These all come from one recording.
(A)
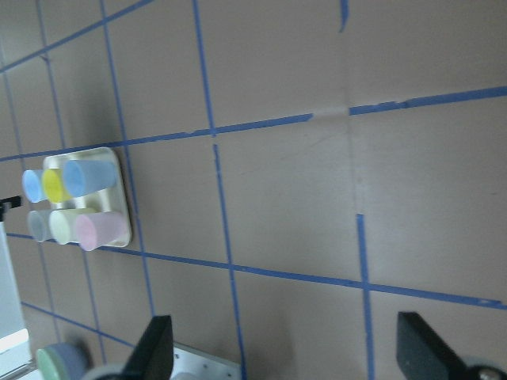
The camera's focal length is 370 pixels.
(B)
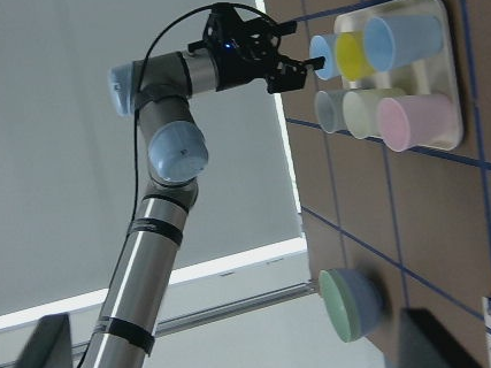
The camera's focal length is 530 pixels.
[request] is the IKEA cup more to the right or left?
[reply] Right.
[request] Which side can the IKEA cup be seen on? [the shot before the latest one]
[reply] Left.
